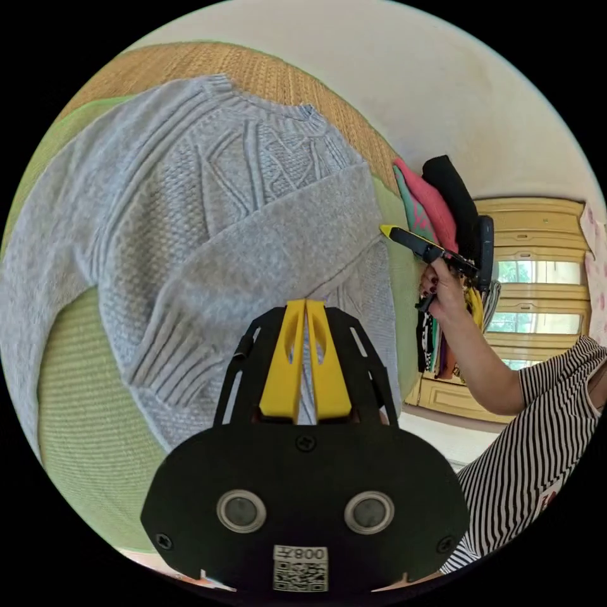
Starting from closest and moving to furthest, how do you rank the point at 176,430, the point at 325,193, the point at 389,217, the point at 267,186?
1. the point at 176,430
2. the point at 267,186
3. the point at 325,193
4. the point at 389,217

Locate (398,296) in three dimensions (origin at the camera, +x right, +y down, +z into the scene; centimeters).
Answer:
(23.3, -3.4, 41.2)

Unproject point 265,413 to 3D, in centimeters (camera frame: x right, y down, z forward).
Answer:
(-1.5, 4.0, 6.1)

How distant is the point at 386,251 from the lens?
354 mm

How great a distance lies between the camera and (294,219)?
193 millimetres

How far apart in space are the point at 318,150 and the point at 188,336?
1.013ft

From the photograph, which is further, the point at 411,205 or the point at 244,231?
the point at 411,205

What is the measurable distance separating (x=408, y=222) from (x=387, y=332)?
1.362 ft

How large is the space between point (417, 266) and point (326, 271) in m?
0.516

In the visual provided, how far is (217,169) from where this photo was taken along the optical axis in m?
0.128

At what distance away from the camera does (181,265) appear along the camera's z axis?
0.398ft

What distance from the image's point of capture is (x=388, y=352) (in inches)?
14.99

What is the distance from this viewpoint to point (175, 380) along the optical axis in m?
0.120

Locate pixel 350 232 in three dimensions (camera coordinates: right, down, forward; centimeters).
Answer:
(7.1, -12.3, 26.2)

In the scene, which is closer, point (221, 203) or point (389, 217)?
point (221, 203)

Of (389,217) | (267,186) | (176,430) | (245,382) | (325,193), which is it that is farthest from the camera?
(389,217)

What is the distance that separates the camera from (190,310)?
129 mm

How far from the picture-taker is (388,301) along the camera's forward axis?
1.194 feet

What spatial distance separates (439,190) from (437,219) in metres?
0.109

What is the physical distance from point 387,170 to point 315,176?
0.428m

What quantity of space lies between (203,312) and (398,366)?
489 millimetres

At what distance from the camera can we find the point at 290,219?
0.190 metres

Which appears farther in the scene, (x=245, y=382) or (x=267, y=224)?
(x=267, y=224)
